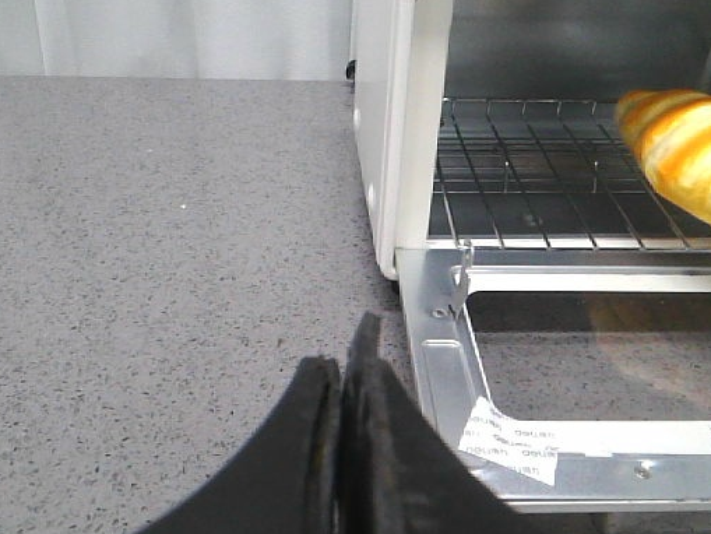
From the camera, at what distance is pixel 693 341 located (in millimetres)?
389

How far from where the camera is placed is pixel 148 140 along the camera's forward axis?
1.935ft

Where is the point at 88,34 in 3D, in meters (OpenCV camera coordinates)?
(-0.269, -0.234, 0.688)

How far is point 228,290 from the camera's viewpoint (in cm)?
41.7

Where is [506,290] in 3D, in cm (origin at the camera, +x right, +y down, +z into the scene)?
(8.0, 1.2, 36.4)

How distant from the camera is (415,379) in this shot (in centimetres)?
30.7

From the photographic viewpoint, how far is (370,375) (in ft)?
0.360

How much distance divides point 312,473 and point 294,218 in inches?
16.29

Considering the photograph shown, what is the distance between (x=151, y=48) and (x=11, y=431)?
1.592 ft

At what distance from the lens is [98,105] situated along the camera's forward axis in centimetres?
65.0

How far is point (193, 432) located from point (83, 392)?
64 millimetres

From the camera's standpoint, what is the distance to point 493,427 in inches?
11.12

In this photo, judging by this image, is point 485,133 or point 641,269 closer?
point 641,269

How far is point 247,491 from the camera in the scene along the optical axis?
0.075 meters

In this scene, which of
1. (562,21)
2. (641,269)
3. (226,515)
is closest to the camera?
(226,515)

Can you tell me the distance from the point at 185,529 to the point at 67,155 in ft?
1.809

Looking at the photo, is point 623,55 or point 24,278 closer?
point 24,278

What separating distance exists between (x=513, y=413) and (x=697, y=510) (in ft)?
0.291

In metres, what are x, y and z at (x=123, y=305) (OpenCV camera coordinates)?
(-0.136, 0.022, 0.402)

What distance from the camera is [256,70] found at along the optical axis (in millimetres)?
721

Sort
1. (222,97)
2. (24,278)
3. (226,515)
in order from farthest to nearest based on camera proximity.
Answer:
(222,97) → (24,278) → (226,515)

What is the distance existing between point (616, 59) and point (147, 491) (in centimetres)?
46.0

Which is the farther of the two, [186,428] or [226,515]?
[186,428]
